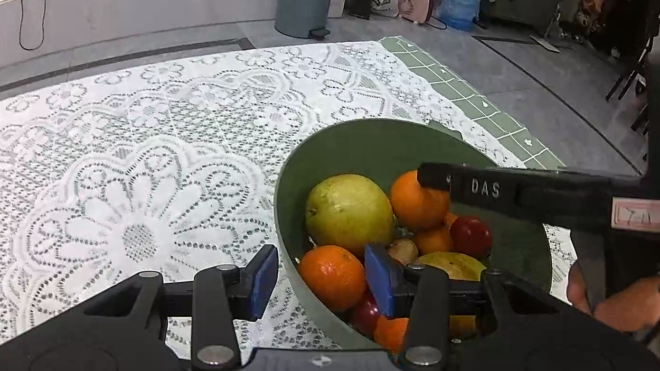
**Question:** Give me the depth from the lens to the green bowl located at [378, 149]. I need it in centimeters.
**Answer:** 29.5 centimeters

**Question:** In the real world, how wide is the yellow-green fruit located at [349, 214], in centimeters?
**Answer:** 6.7 centimeters

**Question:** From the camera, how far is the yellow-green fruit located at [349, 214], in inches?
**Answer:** 9.4 inches

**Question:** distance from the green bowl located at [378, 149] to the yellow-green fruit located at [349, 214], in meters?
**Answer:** 0.079 meters

